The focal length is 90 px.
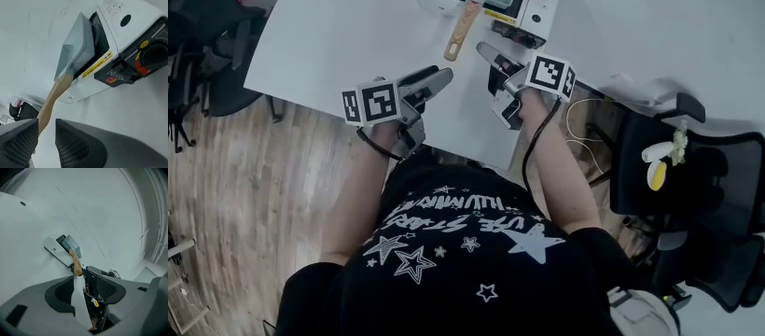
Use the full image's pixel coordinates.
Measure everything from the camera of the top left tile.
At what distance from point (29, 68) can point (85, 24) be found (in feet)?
1.922

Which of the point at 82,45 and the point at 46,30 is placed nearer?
the point at 82,45

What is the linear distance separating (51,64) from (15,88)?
918 millimetres

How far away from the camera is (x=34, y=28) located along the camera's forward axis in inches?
12.87

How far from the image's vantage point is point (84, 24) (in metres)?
0.217

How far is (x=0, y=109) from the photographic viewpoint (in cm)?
360.6

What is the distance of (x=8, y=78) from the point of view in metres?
0.782

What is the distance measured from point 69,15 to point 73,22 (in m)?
0.032

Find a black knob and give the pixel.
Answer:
(151, 52)

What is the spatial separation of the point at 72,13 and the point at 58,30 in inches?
3.96

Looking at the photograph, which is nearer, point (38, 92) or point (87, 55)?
point (87, 55)

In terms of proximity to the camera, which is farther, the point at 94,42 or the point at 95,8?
the point at 95,8

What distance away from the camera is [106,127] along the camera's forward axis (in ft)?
0.664

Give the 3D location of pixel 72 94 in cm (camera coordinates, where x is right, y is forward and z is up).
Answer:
(-3.2, 26.5, -3.0)

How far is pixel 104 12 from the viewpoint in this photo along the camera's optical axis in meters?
0.208

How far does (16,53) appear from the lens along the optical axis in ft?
1.510

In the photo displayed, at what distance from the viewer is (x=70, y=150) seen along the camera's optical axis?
0.084 metres

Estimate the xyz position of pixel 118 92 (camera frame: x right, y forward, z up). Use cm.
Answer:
(7.8, 21.6, -1.9)

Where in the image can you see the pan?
(71, 47)
